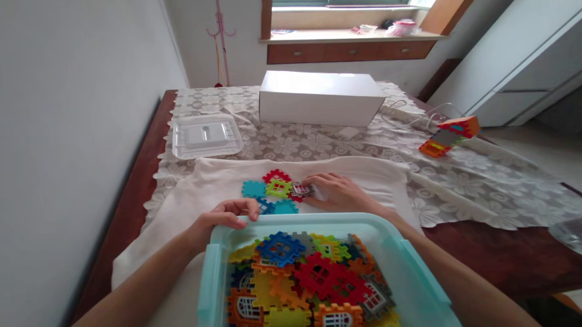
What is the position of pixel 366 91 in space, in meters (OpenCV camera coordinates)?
(0.207, -0.269, 0.639)

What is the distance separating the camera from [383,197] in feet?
1.597

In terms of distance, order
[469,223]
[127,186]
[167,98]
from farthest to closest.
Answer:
[167,98], [469,223], [127,186]

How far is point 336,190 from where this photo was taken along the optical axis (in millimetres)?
403

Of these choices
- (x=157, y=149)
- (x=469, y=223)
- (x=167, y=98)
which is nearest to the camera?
(x=469, y=223)

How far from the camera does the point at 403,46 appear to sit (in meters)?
2.068

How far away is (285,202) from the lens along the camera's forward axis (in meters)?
0.437

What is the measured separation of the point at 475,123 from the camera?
0.553m

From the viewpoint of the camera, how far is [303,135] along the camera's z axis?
634 millimetres

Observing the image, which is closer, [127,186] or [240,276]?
[240,276]

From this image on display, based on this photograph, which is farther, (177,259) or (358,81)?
(358,81)

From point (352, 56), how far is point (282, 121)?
1.798 m

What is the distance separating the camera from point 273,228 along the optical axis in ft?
0.985

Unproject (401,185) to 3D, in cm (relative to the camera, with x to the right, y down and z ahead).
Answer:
(24.3, 6.6, 51.7)

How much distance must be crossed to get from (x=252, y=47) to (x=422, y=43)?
59.98 inches

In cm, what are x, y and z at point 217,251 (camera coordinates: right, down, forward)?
(-8.5, 13.4, 22.7)

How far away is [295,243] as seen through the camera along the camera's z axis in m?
0.285

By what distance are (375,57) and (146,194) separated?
7.997 feet

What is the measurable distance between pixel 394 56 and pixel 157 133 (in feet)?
7.834

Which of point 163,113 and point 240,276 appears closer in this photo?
point 240,276

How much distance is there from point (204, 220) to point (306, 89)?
1.774 feet

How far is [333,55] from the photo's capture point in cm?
193.4

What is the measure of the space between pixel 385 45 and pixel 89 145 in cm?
240.6
